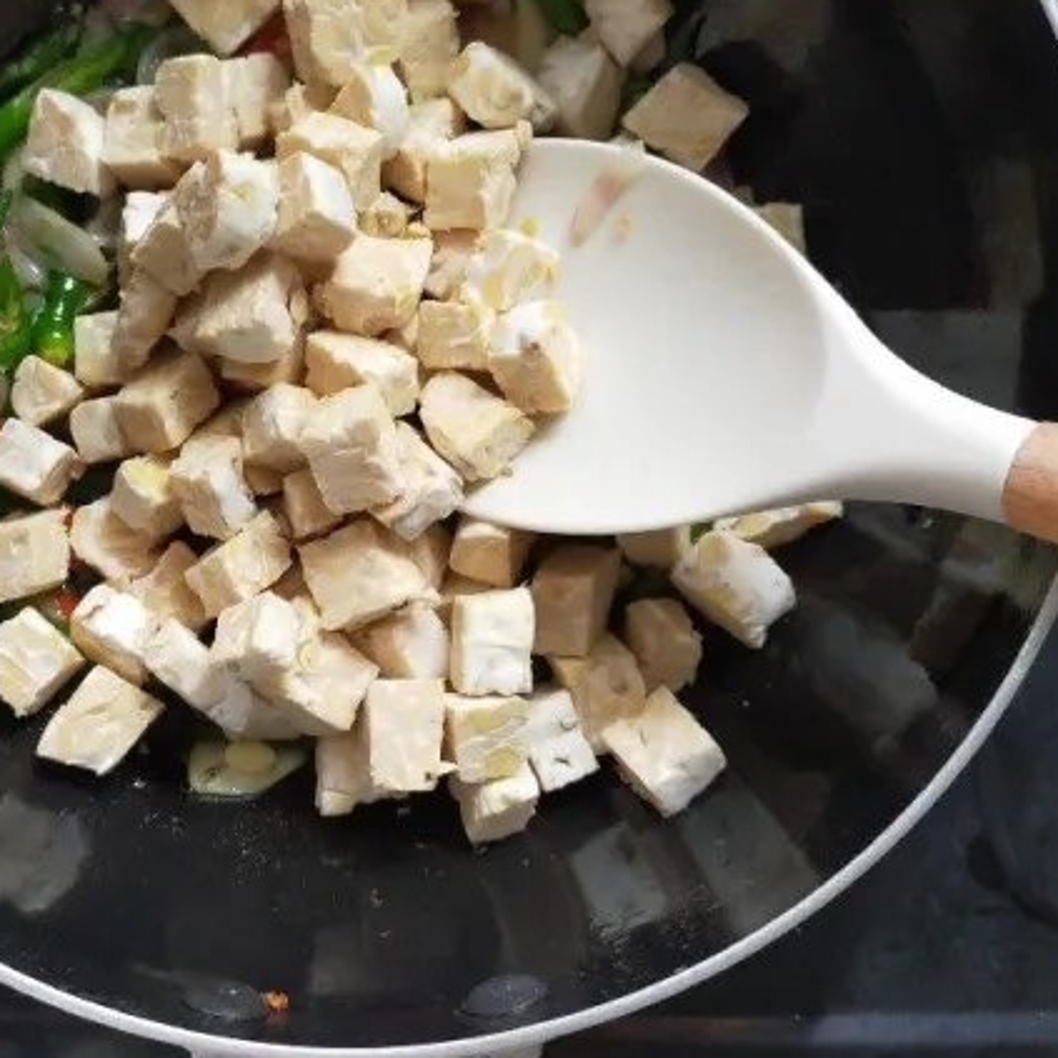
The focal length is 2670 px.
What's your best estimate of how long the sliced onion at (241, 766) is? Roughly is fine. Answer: Approximately 23 millimeters
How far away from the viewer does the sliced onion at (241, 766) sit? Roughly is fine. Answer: Approximately 527 millimeters
